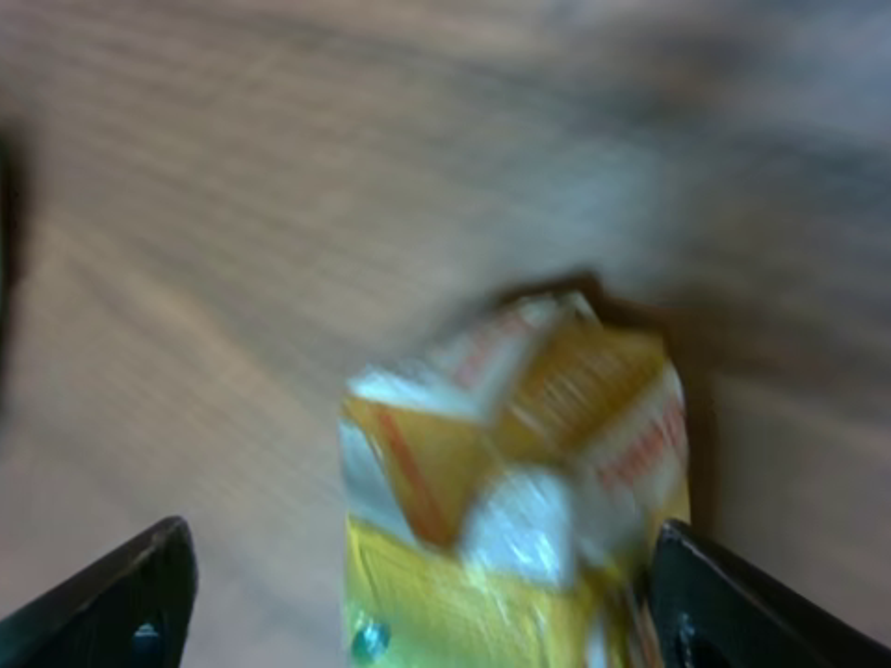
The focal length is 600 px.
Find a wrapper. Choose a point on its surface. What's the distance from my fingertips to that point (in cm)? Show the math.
Where the fingertips would meet: at (418, 552), depth: about 9.5 cm
Wrapper: at (513, 433), depth: about 9.1 cm
Ahead = object depth - fingertip depth = 9.1 - 9.5 = -0.4 cm
Right of the fingertips: about 1.4 cm
Down from the fingertips: about -1.9 cm
Straight-line distance = sqrt(ahead^2 + right^2 + down^2) = sqrt((-0.4)^2 + 1.4^2 + (-1.9)^2) = 2.4 cm
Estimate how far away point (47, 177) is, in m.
0.179
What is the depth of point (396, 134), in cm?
13.2
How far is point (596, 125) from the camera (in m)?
0.116
